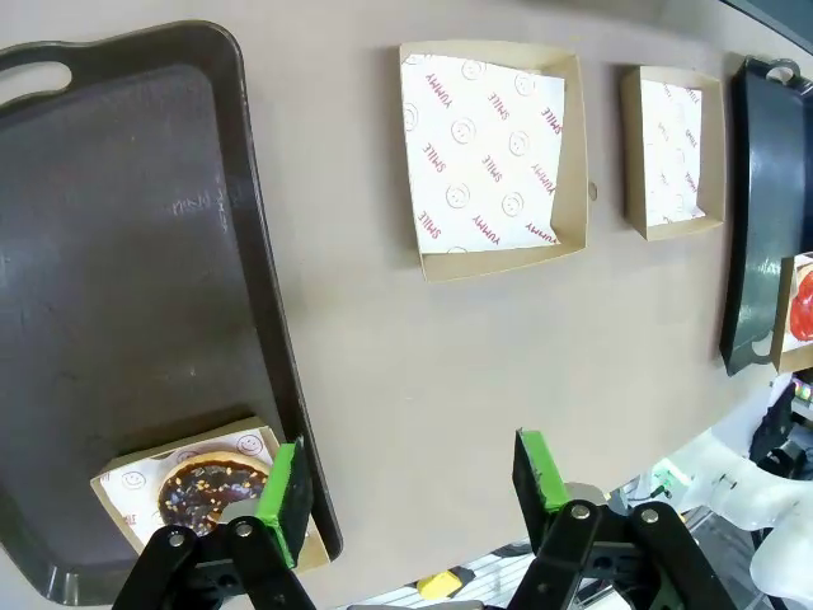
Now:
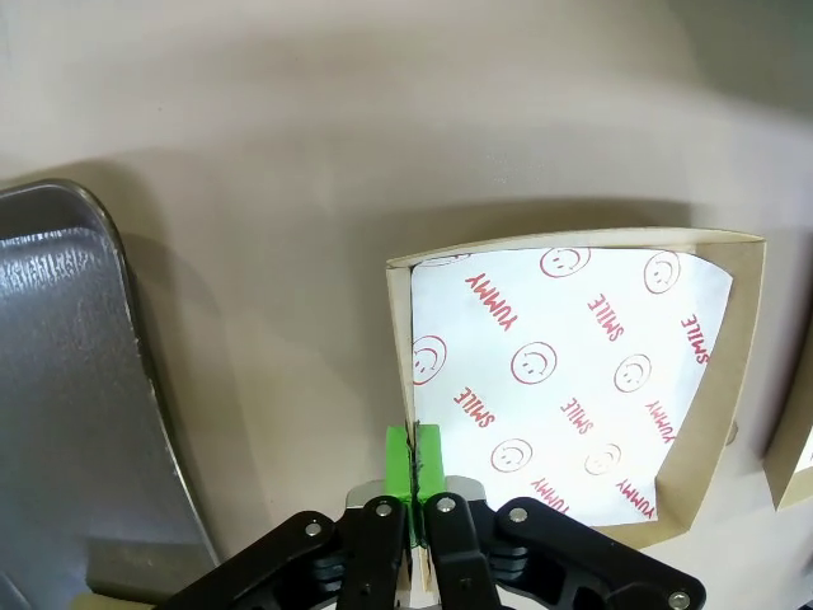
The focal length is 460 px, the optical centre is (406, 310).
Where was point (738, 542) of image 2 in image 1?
[638, 301]
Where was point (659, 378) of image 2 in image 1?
[532, 143]
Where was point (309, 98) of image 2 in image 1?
out of view
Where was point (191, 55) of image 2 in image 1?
out of view
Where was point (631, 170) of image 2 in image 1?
[489, 30]
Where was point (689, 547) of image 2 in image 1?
[599, 296]
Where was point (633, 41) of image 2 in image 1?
out of view
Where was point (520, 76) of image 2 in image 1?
out of view
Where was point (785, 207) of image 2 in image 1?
[585, 49]
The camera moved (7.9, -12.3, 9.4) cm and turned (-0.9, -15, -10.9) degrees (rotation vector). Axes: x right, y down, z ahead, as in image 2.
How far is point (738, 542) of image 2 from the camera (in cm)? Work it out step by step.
Same point in image 1: (638, 301)
Lens distortion: too large to triangulate
Depth ≈ 22.8 cm
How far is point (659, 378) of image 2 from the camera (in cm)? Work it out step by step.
Same point in image 1: (532, 143)
Lens distortion: too large to triangulate
Depth ≈ 16.9 cm
